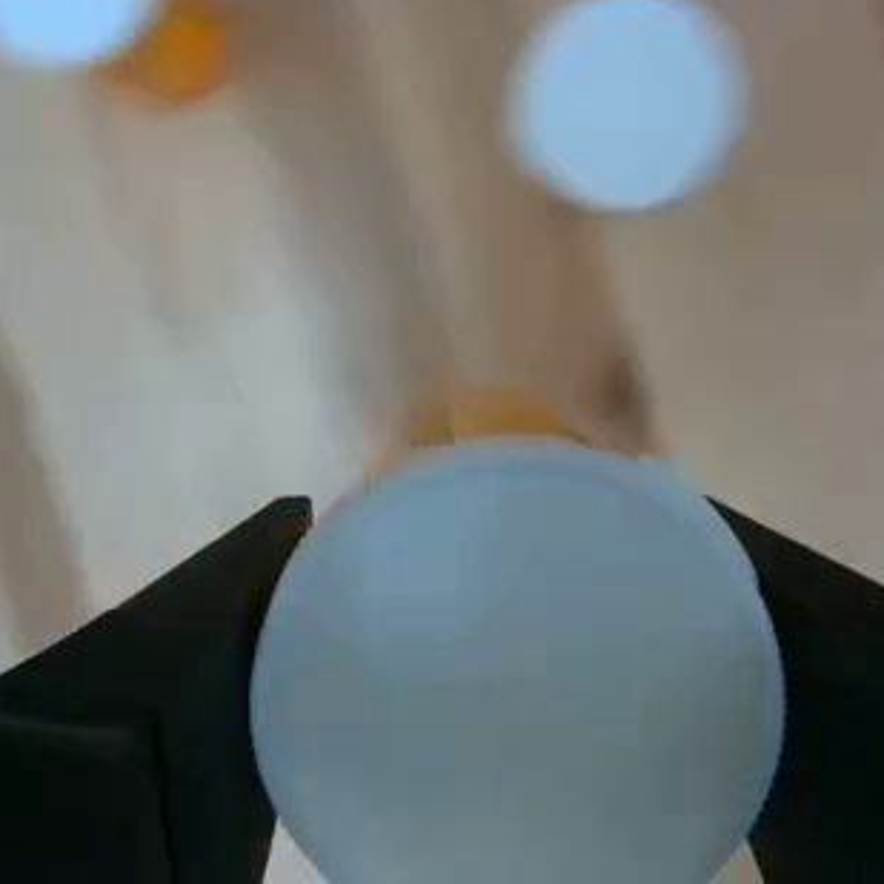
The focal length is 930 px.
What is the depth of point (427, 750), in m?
0.081
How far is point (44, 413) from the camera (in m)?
0.275
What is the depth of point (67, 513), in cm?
27.8
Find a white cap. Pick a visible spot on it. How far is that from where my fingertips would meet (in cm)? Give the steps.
Where the fingertips would meet: pixel (501, 540), depth: about 11.0 cm
White cap: pixel (519, 673), depth: about 8.1 cm
Ahead = object depth - fingertip depth = 8.1 - 11.0 = -2.9 cm
Right of the fingertips: about -0.1 cm
Down from the fingertips: about 0.7 cm
Total distance = sqrt(ahead^2 + right^2 + down^2) = sqrt((-2.9)^2 + (-0.1)^2 + 0.7^2) = 3.0 cm
